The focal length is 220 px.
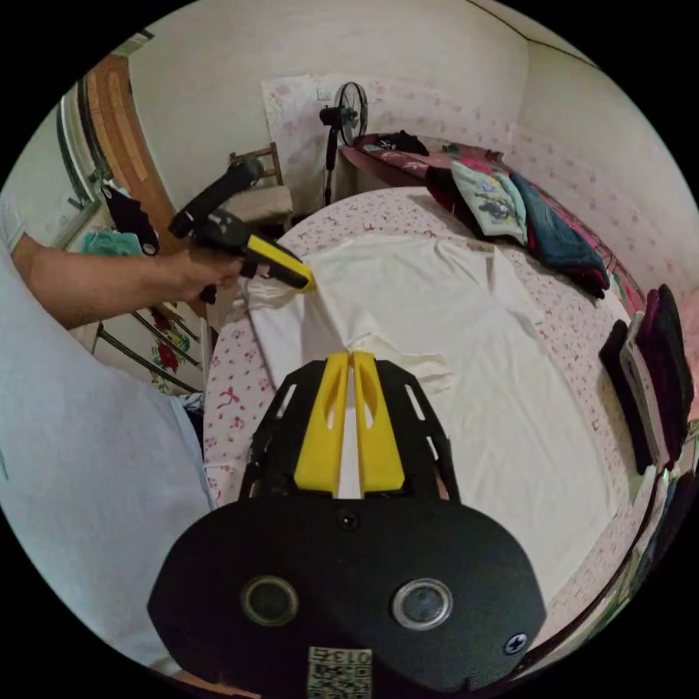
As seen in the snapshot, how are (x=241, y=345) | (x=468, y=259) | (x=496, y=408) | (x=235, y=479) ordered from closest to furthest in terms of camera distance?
(x=235, y=479)
(x=496, y=408)
(x=241, y=345)
(x=468, y=259)

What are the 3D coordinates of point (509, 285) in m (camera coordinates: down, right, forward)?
(-0.119, 0.292, 0.321)

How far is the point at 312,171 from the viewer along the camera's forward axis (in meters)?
1.103

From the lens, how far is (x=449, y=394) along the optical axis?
0.227 metres

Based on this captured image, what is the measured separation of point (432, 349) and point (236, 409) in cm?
24.2

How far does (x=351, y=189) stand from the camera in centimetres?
131.6

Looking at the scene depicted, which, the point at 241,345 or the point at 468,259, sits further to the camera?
the point at 468,259

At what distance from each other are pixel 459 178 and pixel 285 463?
0.570 m

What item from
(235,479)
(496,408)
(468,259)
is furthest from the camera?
(468,259)

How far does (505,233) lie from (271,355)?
0.481m

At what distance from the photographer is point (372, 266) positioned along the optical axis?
0.324m

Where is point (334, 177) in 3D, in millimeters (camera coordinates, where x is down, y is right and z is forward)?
(-1156, -93, 1182)

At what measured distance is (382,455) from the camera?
0.215ft

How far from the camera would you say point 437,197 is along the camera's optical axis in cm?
43.9

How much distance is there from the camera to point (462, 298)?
0.299 m

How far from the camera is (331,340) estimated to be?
0.255 m

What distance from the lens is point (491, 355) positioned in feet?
0.825

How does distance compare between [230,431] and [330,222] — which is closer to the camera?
[230,431]

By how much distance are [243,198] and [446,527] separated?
1474mm

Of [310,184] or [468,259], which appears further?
[310,184]

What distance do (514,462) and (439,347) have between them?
0.169m

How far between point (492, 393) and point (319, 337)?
22.4cm

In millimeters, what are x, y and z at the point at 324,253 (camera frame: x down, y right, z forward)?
(-160, -42, 336)
